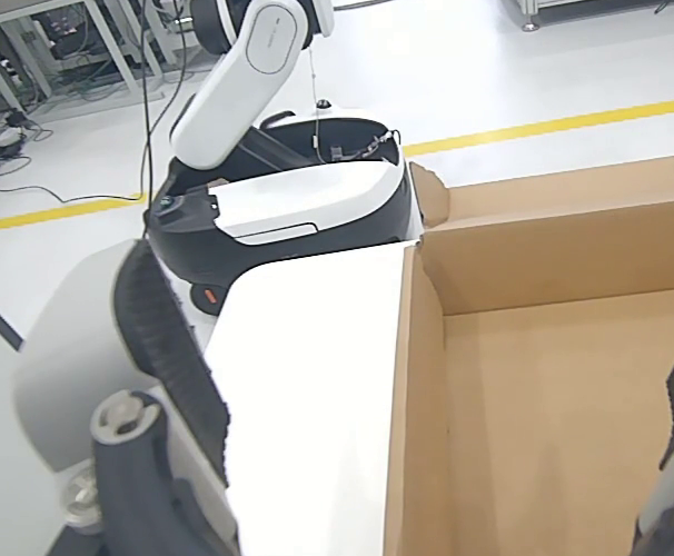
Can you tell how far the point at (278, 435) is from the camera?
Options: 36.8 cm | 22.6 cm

36.8 cm

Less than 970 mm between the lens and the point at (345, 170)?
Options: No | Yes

No

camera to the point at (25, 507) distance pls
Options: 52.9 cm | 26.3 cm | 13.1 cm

52.9 cm

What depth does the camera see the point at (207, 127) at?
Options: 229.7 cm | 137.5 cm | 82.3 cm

137.5 cm

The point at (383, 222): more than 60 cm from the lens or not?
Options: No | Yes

Yes

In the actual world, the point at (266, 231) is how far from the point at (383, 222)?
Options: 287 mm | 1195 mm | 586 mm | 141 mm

287 mm

